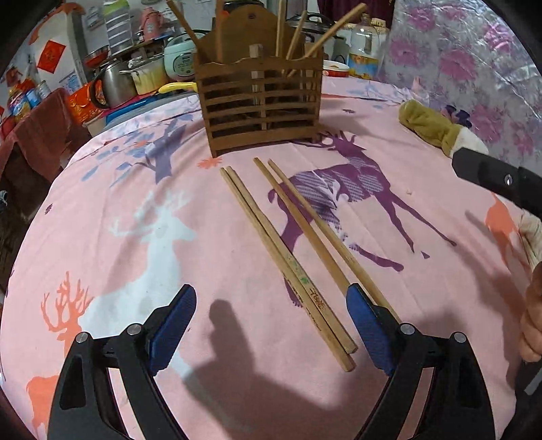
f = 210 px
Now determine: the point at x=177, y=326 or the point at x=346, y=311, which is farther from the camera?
the point at x=346, y=311
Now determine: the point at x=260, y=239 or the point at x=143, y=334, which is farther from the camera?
the point at x=260, y=239
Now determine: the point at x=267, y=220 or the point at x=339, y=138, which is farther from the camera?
the point at x=339, y=138
